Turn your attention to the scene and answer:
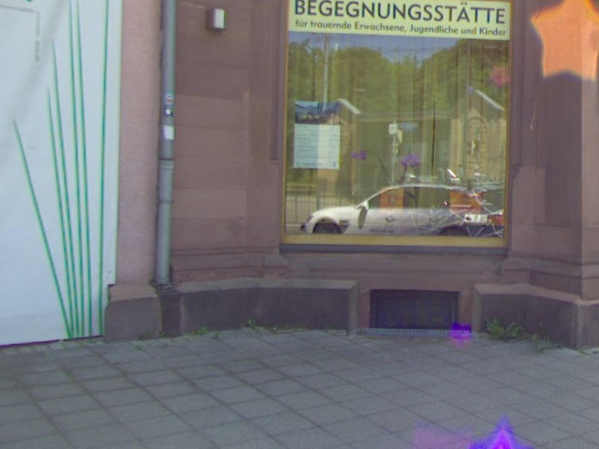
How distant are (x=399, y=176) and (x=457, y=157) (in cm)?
62

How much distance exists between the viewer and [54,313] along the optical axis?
6.54 metres

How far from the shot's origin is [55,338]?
654 cm

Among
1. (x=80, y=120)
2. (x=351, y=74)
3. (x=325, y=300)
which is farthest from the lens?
(x=351, y=74)

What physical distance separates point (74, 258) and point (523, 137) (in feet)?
12.6

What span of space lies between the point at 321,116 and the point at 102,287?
7.70 feet

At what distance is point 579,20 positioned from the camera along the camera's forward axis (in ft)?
21.3

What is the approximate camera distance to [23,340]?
254 inches

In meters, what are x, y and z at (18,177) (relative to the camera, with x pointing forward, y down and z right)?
(6.39, -0.34, -1.99)

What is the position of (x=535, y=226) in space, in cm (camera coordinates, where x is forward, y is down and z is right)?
(700, 3, 213)

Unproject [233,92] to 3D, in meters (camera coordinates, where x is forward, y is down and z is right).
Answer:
(7.15, -1.10, -0.55)

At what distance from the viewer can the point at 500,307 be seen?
686 cm

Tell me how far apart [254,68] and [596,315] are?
143 inches

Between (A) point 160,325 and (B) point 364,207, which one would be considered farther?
(B) point 364,207

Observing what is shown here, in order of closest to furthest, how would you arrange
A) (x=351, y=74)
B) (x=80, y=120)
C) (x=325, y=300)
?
(x=80, y=120) → (x=325, y=300) → (x=351, y=74)

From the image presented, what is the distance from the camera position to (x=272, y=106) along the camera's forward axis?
7301 millimetres

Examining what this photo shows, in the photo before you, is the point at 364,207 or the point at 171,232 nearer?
the point at 171,232

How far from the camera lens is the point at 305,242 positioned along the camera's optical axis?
24.6ft

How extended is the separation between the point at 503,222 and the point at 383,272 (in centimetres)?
131

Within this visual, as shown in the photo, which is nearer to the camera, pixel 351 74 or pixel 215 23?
pixel 215 23

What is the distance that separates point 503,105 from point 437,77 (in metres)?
0.70

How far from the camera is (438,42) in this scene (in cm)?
770

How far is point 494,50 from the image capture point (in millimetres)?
7621
